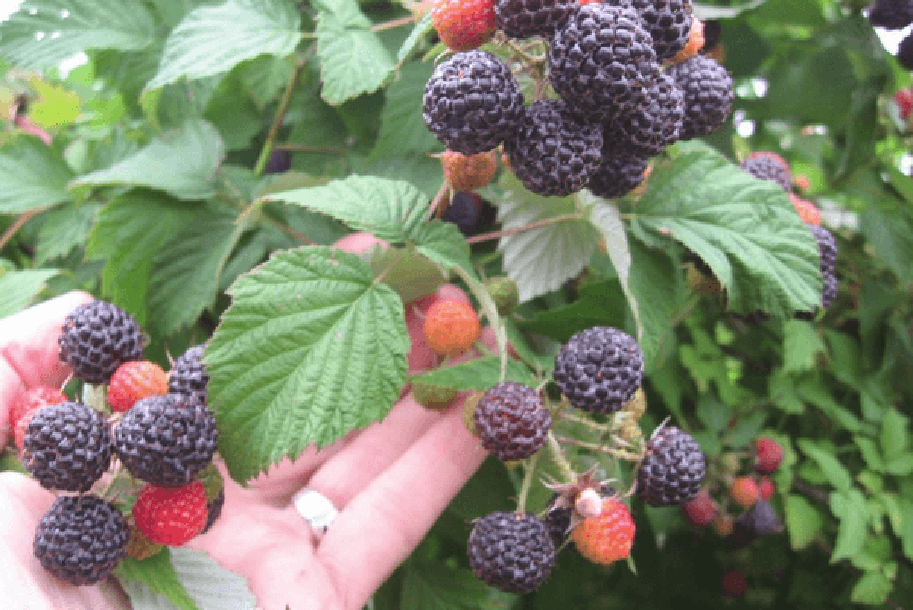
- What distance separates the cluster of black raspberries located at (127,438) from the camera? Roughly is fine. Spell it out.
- Sixteen centimetres
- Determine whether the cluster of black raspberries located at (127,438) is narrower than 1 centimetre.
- Nope
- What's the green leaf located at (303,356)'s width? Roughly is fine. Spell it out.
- Three centimetres
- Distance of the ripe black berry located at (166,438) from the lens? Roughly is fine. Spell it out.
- Sixteen centimetres
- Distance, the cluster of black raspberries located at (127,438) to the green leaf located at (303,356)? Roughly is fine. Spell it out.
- Three centimetres
